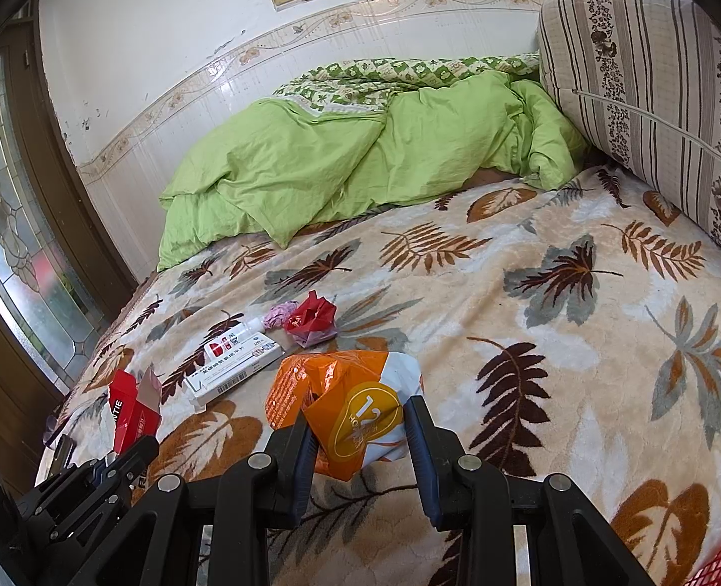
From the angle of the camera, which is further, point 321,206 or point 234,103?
point 234,103

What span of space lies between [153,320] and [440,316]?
57.0 centimetres

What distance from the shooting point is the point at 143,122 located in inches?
31.08

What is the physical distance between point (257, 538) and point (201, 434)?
10.41 inches

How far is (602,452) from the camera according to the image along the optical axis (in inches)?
5.12

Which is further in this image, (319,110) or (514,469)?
(319,110)

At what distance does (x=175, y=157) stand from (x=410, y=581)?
1.227 m

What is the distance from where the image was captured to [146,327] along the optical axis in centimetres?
52.3

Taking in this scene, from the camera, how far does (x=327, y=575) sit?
0.127 metres

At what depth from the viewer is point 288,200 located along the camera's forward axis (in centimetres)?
58.6

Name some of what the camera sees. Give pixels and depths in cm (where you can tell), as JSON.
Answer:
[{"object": "leaf-patterned blanket", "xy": [567, 351], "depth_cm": 20.8}, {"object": "white carton", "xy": [233, 372], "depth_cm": 29.1}, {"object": "pink wad", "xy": [278, 314], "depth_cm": 36.0}, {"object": "red mesh basket", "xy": [717, 577]}, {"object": "striped cushion", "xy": [657, 101]}]

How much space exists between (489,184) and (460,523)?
2.152ft

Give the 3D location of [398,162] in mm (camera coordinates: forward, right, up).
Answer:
(587, 76, 267)

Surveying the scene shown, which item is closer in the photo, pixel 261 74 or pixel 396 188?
pixel 396 188

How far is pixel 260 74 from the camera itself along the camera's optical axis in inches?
29.47

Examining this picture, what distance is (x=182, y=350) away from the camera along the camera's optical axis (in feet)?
1.290

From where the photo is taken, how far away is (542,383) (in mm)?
194

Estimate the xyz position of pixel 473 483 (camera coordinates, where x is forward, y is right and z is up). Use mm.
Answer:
(61, 28, -46)
